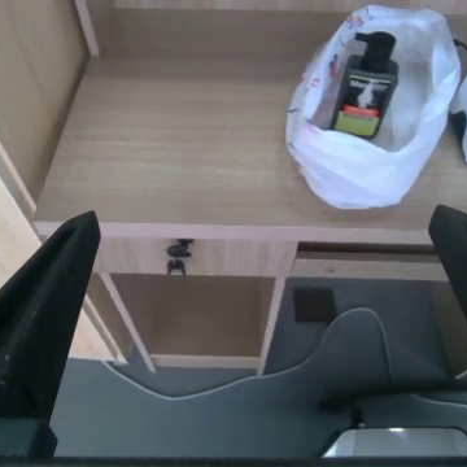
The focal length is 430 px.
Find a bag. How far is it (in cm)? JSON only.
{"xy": [359, 173], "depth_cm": 44.5}
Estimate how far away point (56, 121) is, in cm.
58.1
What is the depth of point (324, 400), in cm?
103.5
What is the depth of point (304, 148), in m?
0.459
